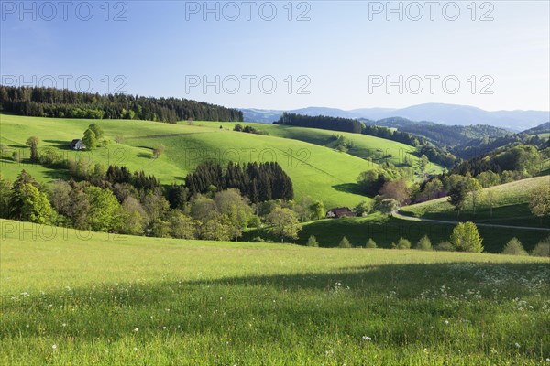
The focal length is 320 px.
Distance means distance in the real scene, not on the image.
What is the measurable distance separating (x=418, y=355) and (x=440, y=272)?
1399cm

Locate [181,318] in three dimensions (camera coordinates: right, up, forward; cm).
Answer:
(-201, -294, 701)

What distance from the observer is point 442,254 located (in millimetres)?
37312

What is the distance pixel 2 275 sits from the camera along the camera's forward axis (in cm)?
1775

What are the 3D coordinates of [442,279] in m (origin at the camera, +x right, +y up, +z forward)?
(7.32, -4.23, 14.17)

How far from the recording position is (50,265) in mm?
23016

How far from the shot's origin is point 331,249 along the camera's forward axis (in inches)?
2023

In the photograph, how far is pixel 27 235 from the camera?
42375 mm

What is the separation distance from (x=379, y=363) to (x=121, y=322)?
5.21 metres

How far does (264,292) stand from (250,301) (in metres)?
1.56

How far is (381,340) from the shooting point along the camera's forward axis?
5.64 meters

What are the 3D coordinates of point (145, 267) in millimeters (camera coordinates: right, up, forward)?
(-8647, -5653, 21594)

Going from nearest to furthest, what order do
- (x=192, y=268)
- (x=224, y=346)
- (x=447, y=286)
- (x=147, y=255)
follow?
(x=224, y=346) < (x=447, y=286) < (x=192, y=268) < (x=147, y=255)

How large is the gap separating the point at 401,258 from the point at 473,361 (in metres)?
27.1

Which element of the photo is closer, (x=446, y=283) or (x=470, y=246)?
(x=446, y=283)

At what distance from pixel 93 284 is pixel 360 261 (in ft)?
64.4

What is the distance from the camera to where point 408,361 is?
4.60 m

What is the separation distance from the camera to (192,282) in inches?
515

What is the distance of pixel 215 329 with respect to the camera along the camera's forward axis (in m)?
6.28

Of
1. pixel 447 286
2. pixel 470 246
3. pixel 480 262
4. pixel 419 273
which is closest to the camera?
pixel 447 286

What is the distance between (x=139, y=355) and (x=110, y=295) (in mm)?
6306

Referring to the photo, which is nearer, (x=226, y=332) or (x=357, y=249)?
(x=226, y=332)

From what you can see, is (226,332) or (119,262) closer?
(226,332)
